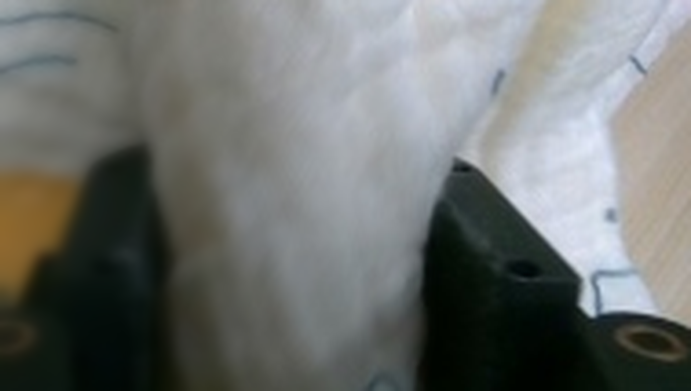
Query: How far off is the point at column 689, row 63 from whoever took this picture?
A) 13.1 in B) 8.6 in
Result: B)
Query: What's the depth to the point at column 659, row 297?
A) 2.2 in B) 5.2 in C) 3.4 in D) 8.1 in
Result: D)
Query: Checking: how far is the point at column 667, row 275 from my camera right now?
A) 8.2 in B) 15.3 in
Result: A)
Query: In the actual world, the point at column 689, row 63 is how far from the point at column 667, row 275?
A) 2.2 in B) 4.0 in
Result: A)
